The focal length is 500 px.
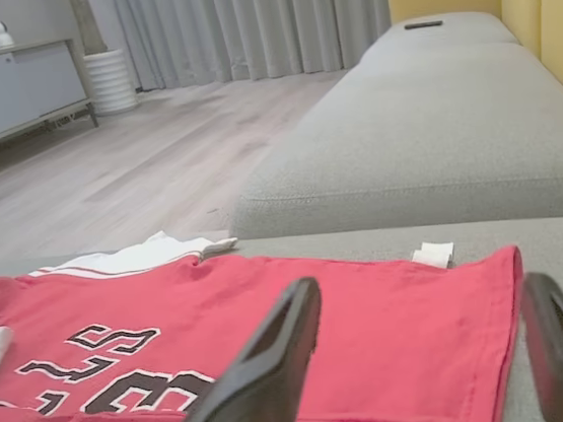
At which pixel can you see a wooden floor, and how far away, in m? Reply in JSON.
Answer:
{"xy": [99, 169], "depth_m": 2.362}

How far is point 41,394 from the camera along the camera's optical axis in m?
0.321

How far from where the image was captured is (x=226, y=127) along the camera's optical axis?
2.686m

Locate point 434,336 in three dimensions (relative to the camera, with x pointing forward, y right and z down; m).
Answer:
(0.269, 0.085, 0.071)

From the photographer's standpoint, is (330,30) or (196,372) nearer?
(196,372)

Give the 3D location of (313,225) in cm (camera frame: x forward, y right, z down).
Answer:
(66.3, 4.3, 1.9)

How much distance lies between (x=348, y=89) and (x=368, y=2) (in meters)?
2.771

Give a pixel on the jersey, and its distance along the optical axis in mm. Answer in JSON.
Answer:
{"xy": [392, 352], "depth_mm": 267}

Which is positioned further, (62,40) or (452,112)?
(62,40)

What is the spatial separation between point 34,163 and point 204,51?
5.828ft

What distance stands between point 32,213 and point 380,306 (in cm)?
189.4

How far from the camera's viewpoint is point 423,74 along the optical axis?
1.085 meters

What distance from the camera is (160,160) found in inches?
90.88

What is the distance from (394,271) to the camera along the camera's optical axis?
34.1 cm

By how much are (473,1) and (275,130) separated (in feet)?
4.105

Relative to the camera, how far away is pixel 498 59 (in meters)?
1.149

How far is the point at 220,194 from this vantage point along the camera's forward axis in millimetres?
1768

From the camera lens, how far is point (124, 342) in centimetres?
34.8
